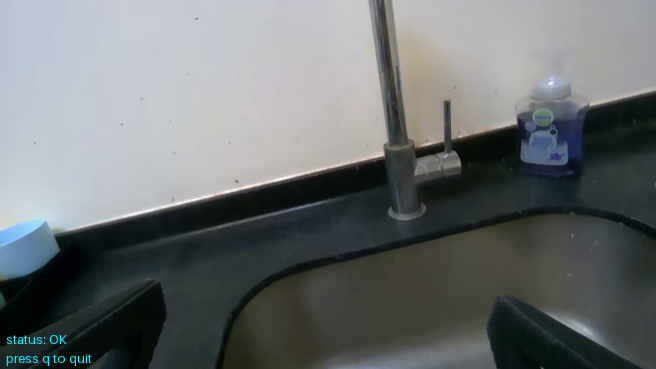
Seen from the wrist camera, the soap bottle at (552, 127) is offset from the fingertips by 261 mm right.
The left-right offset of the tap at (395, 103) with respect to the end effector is 67 mm right.
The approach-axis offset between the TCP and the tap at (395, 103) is 281 mm.
